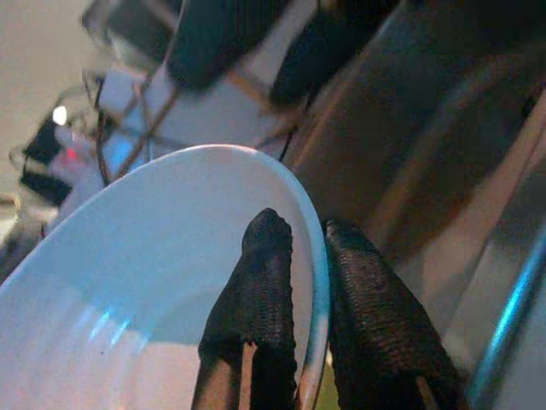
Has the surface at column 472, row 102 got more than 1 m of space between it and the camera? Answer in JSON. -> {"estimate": false}
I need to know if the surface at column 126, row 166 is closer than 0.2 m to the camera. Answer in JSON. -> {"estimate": false}
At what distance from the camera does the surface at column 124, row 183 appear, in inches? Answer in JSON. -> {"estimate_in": 6.5}
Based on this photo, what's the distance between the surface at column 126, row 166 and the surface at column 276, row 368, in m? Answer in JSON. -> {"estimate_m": 0.513}
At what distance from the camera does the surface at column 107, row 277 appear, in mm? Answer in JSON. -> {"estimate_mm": 174}
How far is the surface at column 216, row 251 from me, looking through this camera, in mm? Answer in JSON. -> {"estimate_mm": 158}
